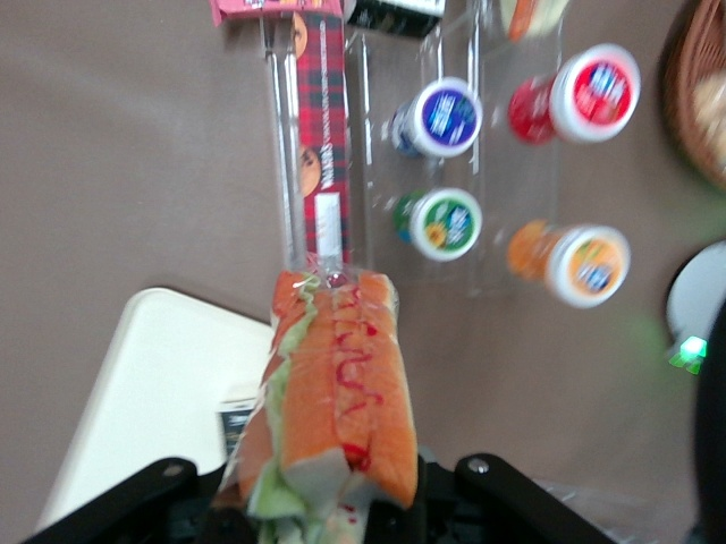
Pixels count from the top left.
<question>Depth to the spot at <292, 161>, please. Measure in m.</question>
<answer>0.470 meters</answer>
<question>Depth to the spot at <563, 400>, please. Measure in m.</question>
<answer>0.602 meters</answer>
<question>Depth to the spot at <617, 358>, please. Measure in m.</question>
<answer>0.603 meters</answer>
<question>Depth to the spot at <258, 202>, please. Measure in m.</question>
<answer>0.479 meters</answer>
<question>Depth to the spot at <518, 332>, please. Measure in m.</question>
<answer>0.568 meters</answer>
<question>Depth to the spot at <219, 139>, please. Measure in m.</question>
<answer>0.459 meters</answer>
